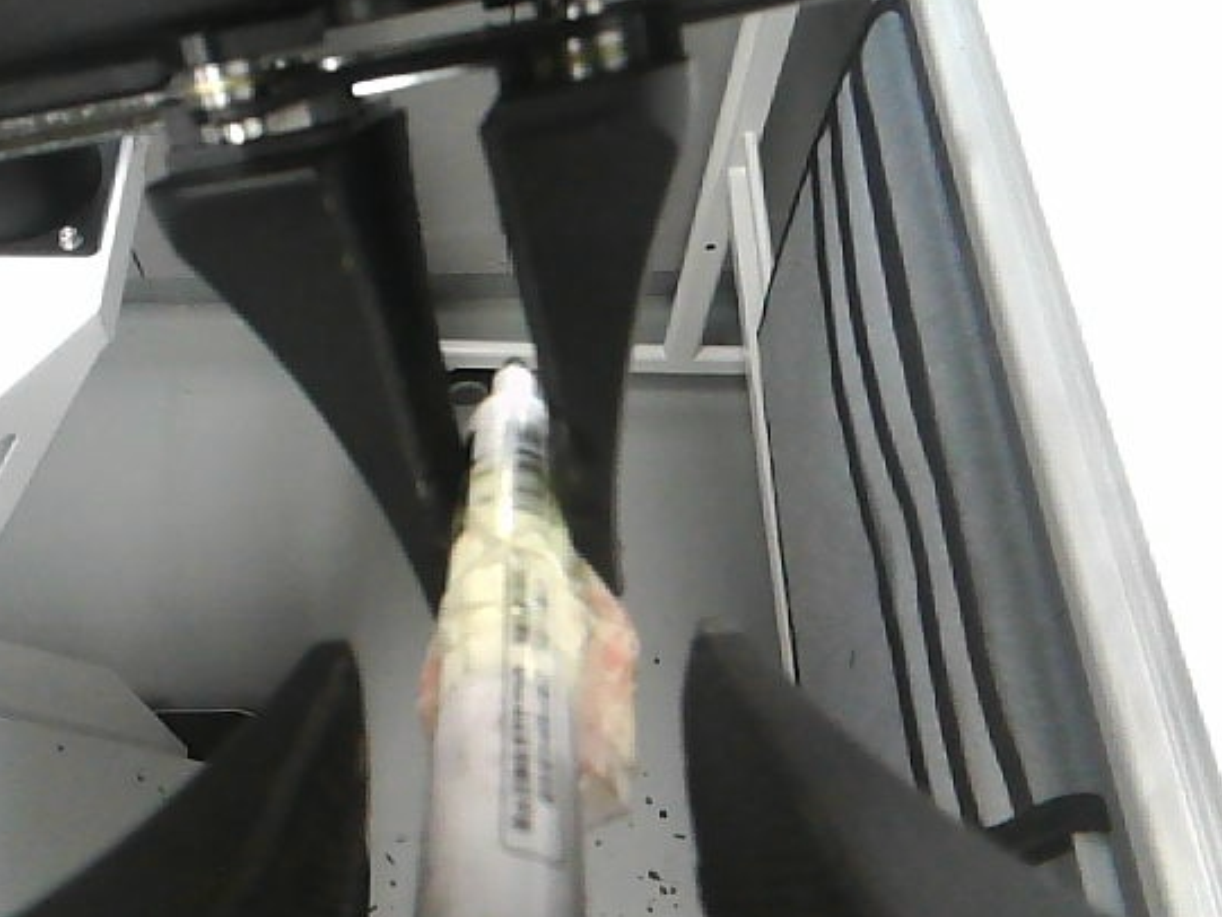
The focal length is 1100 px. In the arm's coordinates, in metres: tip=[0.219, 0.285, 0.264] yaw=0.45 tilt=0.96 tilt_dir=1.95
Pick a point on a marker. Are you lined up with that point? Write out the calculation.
Marker: at (520, 662)
Where the gripper would land if lowered straight down: (535, 710)
Gap right in the picture ≈ -0.002 m
Gap up in the picture ≈ 0.000 m
Picture right, in the arm's axes = (cos(yaw), sin(yaw)) = (cos(0.45), sin(0.45)) = (0.900, 0.435)
Picture up, in the arm's axes = (-sin(yaw), cos(yaw)) = (-0.435, 0.900)
Move = gap right × picture right + gap up × picture up = -0.002 × (0.900, 0.435) + 0.000 × (-0.435, 0.900) = (-0.002, -0.001) m
New position = tip + move = (0.219, 0.285) + (-0.002, -0.001) = (0.217, 0.284) m
Length of the move = √((-0.002)² + (-0.001)²) = 0.002 m
Lined up (within 0.02 m)? 0.002 < 0.02, so yes
